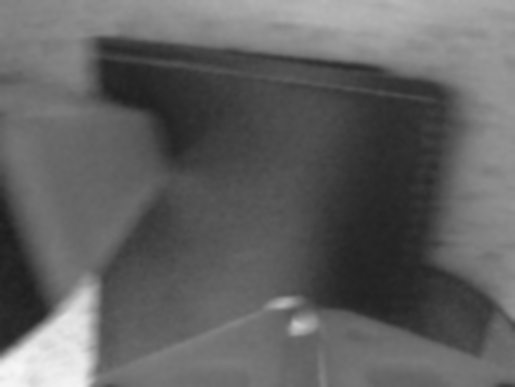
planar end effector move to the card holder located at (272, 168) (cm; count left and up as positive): 0.7, 2.4
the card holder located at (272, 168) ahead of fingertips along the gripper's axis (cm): 2.1
